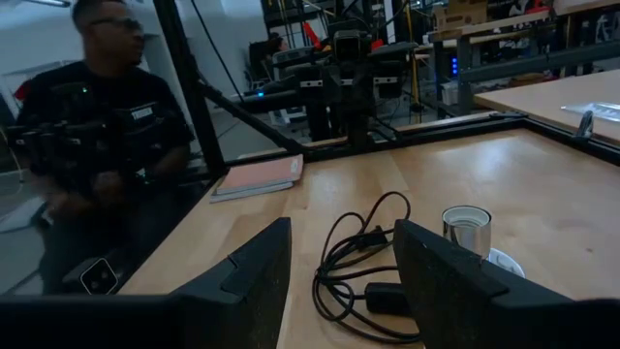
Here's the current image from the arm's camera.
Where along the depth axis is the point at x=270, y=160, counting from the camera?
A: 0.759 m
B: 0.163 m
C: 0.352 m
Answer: A
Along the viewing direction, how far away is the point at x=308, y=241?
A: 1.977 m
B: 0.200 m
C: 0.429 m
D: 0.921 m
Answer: C
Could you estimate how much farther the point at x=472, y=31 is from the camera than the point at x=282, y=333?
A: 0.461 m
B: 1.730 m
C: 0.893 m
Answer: B
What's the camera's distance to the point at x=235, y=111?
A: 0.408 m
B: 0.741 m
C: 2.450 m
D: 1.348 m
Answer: B
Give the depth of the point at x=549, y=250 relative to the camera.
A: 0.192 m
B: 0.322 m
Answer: B
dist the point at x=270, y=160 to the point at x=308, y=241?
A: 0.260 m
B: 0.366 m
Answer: B
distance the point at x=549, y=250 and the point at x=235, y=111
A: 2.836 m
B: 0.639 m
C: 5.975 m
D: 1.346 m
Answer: B
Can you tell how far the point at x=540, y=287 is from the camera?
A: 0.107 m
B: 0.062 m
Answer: B
